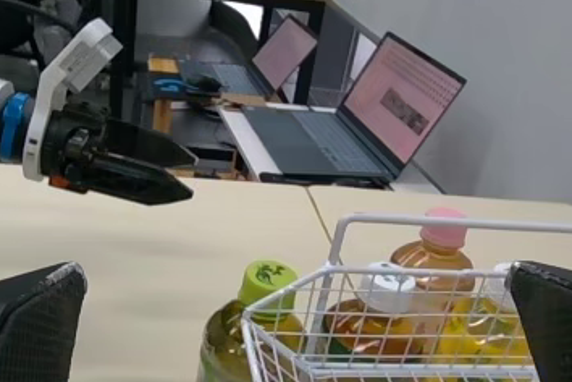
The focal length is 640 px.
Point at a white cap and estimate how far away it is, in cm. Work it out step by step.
Location: (388, 293)
Opposite edges: (360, 283), (417, 293)
Size in the image = sqrt((417 - 360)^2 + (293 - 283)^2) = 58 px
Real size ≈ 3.1 cm
Depth = focal length * real size / size in the image = 640 * 3.1 / 58 = 34.2 cm
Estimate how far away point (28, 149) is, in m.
0.413
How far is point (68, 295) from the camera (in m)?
0.094
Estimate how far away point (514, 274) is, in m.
0.104
